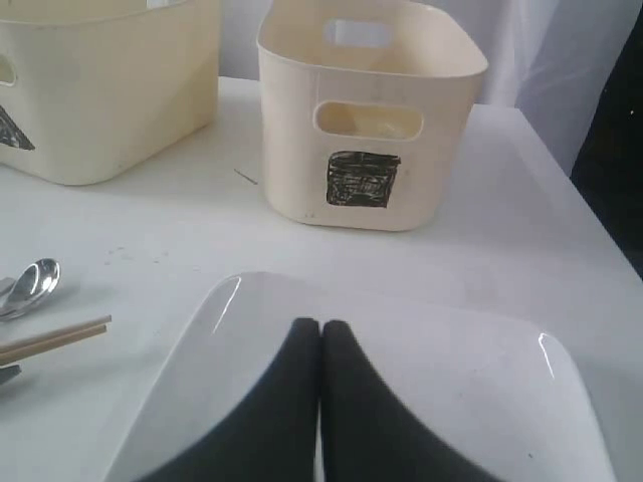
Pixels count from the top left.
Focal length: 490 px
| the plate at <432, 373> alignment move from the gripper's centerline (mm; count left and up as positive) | -76, -134 |
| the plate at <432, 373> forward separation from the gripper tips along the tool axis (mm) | 168 |
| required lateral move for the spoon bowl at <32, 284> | left |
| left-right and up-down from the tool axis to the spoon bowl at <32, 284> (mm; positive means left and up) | 205, -97 |
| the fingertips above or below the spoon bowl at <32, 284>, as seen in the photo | below |
